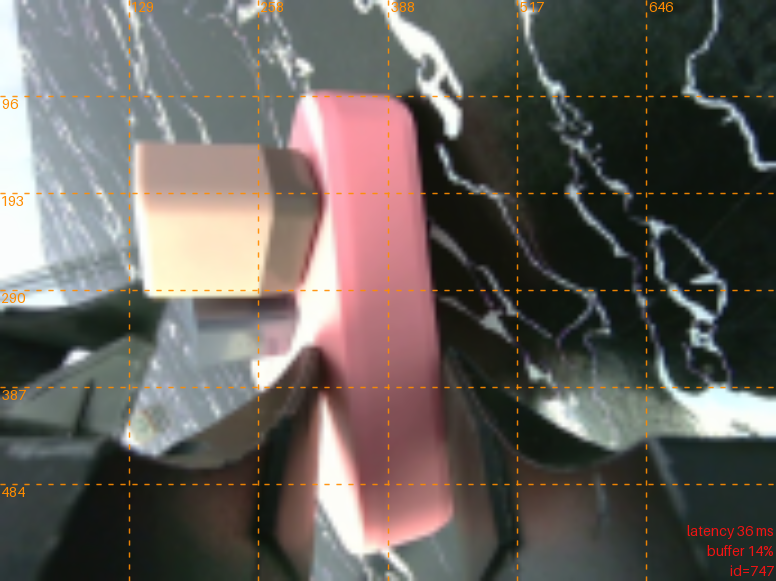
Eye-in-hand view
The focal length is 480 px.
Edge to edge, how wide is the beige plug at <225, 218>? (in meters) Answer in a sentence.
Edge to edge, the beige plug at <225, 218> spans 0.044m.
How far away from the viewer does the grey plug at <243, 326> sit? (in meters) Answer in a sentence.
The camera depth at the grey plug at <243, 326> is 0.154m.
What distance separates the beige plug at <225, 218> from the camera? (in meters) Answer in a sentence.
The camera is separated from the beige plug at <225, 218> by 0.118m.
